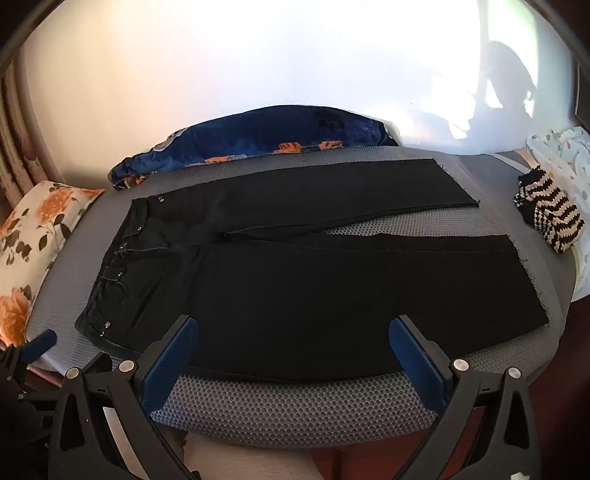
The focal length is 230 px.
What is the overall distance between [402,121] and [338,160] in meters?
0.262

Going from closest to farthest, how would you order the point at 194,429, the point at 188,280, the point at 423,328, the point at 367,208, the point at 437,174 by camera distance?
the point at 194,429
the point at 423,328
the point at 188,280
the point at 367,208
the point at 437,174

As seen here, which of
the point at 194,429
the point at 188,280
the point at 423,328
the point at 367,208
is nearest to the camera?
the point at 194,429

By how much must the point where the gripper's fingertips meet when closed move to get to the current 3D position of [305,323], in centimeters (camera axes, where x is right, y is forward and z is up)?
(1.2, 12.2, -5.0)

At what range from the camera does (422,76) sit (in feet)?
1.366

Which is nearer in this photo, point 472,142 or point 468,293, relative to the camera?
point 468,293

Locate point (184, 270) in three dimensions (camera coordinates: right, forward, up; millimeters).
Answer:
(-166, 315, -32)

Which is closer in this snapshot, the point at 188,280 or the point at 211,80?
the point at 188,280

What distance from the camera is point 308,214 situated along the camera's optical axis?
0.371m

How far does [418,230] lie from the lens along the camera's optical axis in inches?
13.04

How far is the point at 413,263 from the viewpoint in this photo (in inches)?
11.40

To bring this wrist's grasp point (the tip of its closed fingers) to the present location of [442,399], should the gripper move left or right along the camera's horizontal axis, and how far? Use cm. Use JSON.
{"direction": "right", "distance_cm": 5.1}

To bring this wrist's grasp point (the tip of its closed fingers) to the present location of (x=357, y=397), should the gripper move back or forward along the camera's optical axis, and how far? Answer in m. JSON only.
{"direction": "forward", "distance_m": 0.058}

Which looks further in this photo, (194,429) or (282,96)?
(282,96)

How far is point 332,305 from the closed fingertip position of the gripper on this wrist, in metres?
0.145

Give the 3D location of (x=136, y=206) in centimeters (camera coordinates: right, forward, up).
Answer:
(-37.6, 44.2, 10.2)

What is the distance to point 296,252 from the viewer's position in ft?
1.053

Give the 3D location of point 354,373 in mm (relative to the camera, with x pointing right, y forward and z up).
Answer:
(64, 206, -131)

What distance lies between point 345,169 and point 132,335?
1.637 feet

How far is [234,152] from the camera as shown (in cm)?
52.1

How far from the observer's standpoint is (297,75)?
0.450m

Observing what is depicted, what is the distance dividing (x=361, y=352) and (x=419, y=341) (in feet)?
0.520

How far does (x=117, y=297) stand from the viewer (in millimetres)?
284

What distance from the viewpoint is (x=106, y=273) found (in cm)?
31.0

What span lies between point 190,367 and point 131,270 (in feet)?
0.705

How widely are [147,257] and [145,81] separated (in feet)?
1.721

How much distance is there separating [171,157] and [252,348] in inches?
20.93
